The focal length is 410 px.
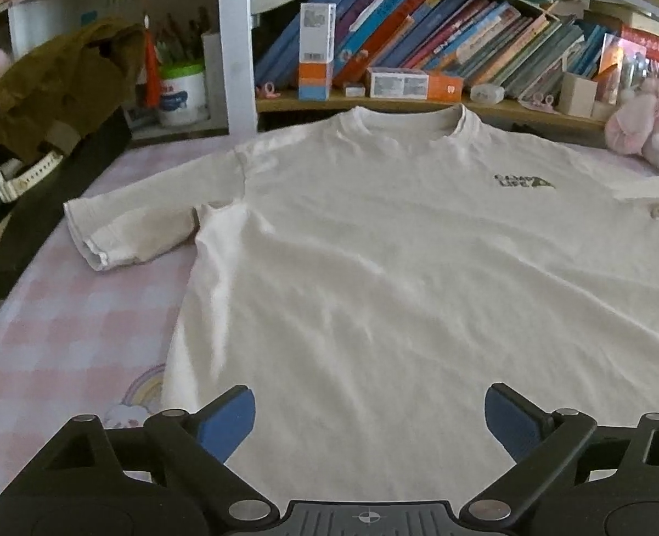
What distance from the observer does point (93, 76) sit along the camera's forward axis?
1.360ft

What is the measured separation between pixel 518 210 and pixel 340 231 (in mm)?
187

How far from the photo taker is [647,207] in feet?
1.286

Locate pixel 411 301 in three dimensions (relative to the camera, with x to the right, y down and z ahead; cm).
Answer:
(5.6, 2.3, 27.8)

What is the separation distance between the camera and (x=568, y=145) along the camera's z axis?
566 millimetres

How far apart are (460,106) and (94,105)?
0.507m

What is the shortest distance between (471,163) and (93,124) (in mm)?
480

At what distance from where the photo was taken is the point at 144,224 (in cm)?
33.9

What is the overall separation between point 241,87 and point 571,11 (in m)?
0.636

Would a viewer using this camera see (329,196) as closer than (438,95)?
Yes

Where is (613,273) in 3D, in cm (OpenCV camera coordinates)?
(25.2, 0.1, 30.3)

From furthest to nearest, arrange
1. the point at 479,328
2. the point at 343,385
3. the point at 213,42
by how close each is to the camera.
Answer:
1. the point at 213,42
2. the point at 479,328
3. the point at 343,385

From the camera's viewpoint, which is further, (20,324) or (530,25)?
(530,25)

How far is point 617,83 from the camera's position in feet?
1.882

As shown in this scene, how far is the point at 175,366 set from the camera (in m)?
0.229

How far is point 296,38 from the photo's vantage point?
56.1cm

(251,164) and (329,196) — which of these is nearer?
(329,196)

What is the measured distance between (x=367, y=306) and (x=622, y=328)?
19.5 cm

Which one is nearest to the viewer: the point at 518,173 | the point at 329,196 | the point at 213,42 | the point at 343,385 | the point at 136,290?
the point at 343,385

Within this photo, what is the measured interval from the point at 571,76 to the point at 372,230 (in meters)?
0.540

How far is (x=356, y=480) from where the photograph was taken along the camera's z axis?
179mm

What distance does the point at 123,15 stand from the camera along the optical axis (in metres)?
0.645

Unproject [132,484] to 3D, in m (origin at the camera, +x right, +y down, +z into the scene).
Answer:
(-0.037, 0.039, 0.062)
